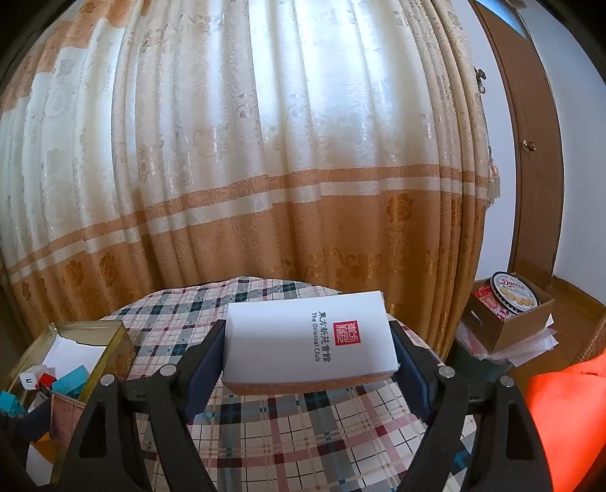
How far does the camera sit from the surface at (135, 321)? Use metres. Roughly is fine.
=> 0.32 m
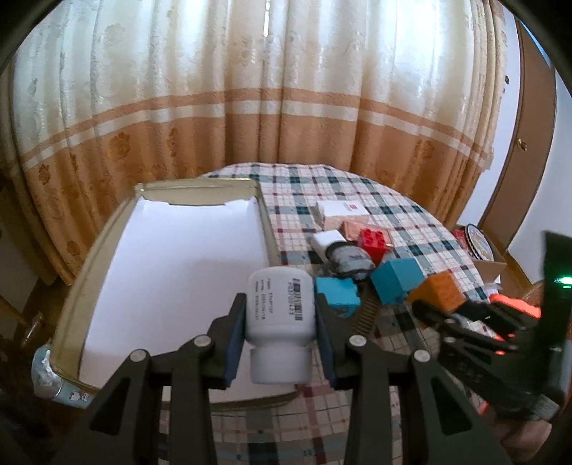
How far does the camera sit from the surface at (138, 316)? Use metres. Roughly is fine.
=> 0.17 m
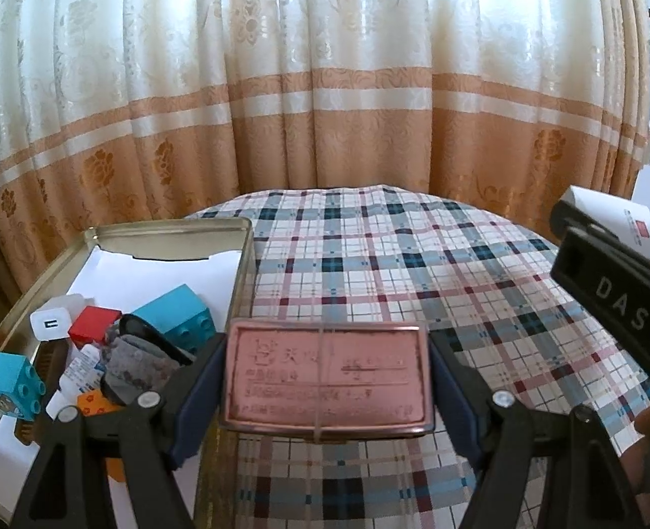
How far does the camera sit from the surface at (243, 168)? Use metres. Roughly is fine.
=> 0.49 m
